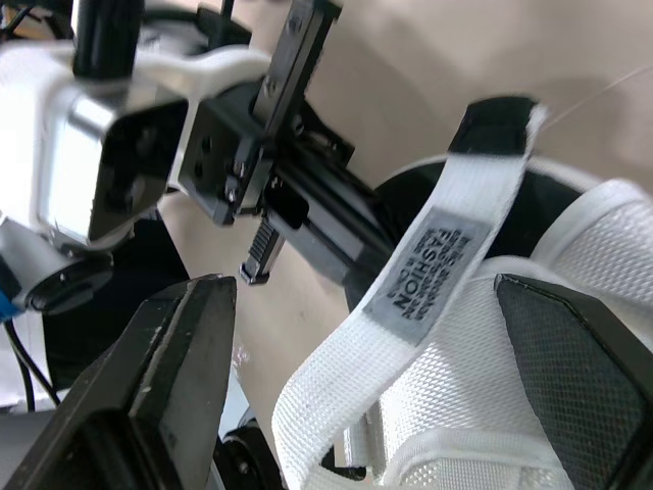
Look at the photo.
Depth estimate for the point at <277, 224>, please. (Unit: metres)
0.145 metres

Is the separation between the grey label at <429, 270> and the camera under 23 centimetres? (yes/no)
yes

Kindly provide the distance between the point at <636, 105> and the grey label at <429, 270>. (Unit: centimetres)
8.2 centimetres

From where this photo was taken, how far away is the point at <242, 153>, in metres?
0.126 metres

